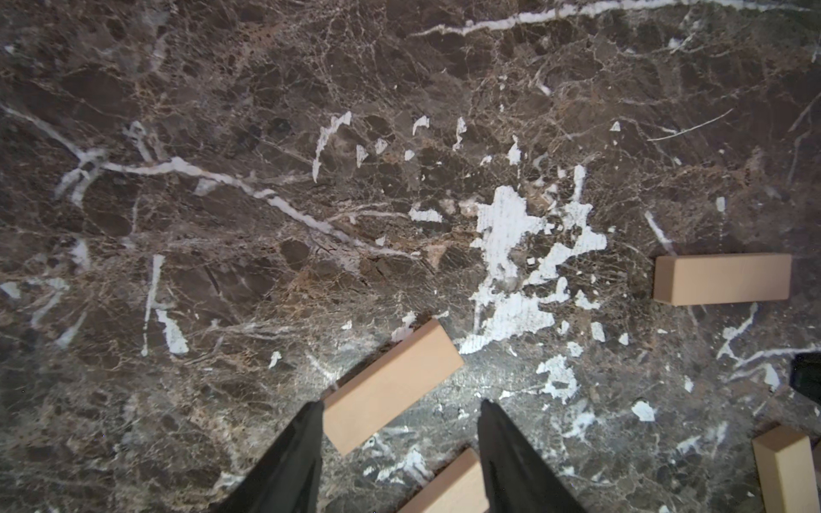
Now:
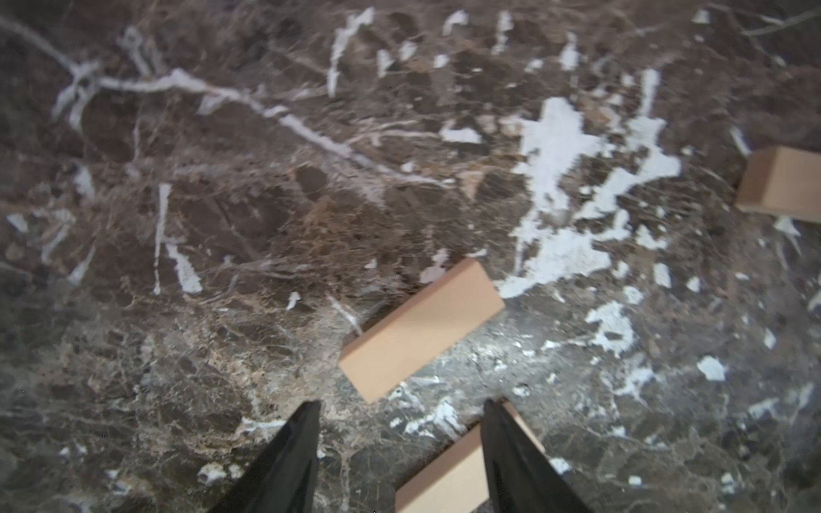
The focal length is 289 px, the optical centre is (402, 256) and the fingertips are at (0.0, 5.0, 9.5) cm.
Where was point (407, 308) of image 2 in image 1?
[382, 364]
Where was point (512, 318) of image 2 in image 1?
[473, 371]
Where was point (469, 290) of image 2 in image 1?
[435, 347]
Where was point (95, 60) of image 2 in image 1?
[100, 147]
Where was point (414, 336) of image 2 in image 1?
[388, 389]
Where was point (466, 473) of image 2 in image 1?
out of view
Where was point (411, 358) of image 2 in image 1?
[384, 410]
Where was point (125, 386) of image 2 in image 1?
[105, 445]
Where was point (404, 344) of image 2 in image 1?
[378, 397]
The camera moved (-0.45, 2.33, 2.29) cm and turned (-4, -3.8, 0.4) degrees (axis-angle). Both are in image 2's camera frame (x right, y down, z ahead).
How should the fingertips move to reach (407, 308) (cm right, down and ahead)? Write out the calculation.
In image 1: (382, 364)
Lens distortion: small, but non-square pixels can throw off triangulation
Depth ≈ 15.3 cm
Right of the camera ≈ 0.2 cm
Down from the camera ≈ 2.6 cm
From the fingertips = (right, down, depth) - fingertips = (0.2, 2.6, 15.3) - (0.0, 5.0, 9.5) = (0.2, -2.4, 5.8) cm
Would the fingertips close on that exact spot? no
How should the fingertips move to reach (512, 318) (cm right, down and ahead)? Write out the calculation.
In image 1: (473, 371)
Lens distortion: small, but non-square pixels can throw off triangulation
Depth ≈ 16.7 cm
Right of the camera ≈ 6.4 cm
Down from the camera ≈ 3.4 cm
From the fingertips = (right, down, depth) - fingertips = (6.4, 3.4, 16.7) - (0.0, 5.0, 9.5) = (6.4, -1.6, 7.2) cm
Would the fingertips close on that exact spot? no
